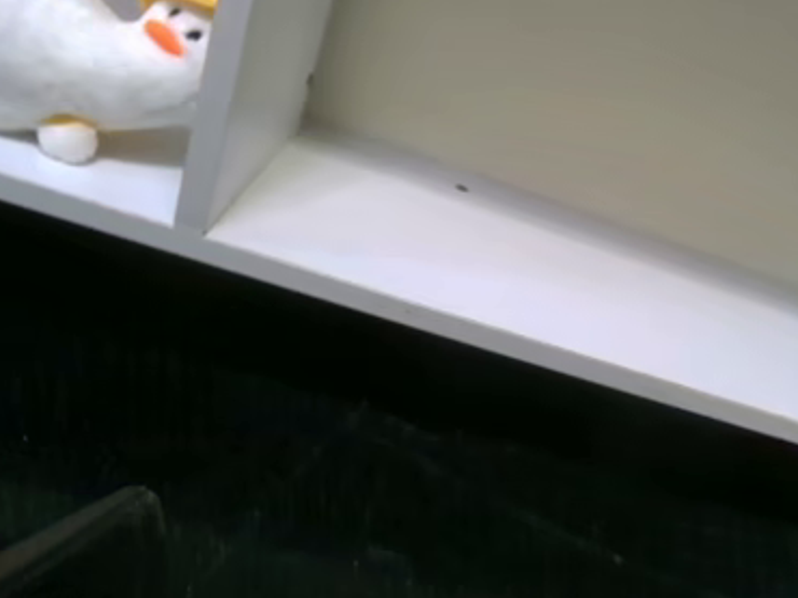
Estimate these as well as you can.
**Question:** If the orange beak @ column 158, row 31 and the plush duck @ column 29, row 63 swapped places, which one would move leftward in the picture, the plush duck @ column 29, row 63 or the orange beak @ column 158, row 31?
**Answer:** the orange beak

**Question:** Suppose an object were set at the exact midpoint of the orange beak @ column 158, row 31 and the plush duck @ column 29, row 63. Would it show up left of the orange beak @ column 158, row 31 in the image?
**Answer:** yes

